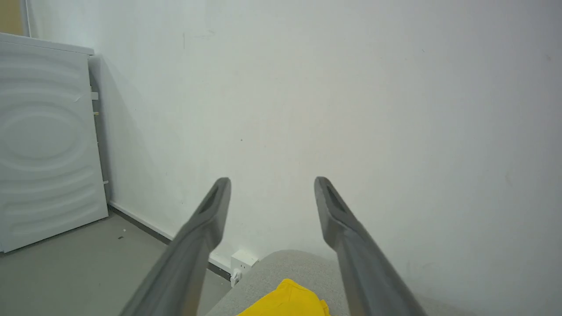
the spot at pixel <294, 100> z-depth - 58.4 cm.
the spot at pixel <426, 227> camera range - 48.9 cm.
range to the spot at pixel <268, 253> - 76.1 cm.
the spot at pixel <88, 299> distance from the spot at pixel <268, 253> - 73.9 cm.
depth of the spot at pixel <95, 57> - 110.1 cm.
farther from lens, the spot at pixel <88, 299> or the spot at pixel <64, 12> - The spot at pixel <64, 12>.
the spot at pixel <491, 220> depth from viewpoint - 42.1 cm.
